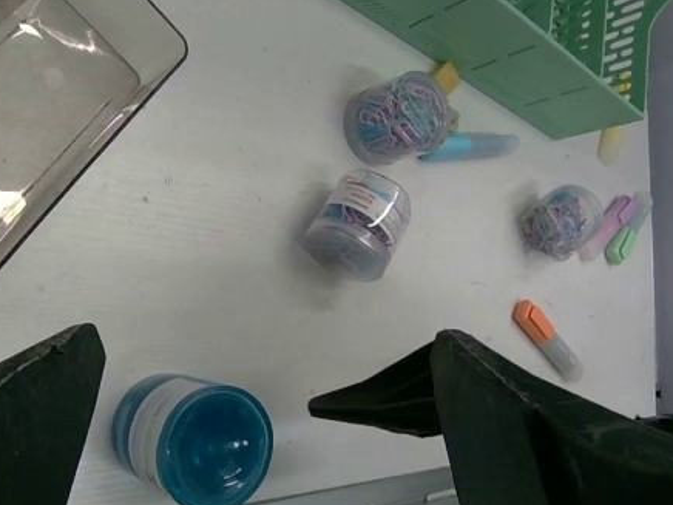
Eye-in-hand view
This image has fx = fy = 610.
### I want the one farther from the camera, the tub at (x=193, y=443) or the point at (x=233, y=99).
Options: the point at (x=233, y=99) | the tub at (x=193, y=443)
the point at (x=233, y=99)

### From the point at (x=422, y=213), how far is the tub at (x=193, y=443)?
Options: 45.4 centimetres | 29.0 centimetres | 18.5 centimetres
29.0 centimetres

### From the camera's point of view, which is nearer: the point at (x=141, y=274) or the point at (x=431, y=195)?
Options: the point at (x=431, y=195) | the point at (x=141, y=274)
the point at (x=141, y=274)

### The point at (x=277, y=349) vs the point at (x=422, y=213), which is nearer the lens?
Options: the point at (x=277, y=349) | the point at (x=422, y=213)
the point at (x=277, y=349)

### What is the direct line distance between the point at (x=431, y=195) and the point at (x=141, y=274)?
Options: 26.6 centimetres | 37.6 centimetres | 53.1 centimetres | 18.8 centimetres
26.6 centimetres

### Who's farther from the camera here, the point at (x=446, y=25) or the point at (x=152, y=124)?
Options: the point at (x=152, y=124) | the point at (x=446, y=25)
the point at (x=446, y=25)

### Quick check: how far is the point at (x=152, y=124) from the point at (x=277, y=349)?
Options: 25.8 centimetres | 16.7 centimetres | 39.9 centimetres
16.7 centimetres

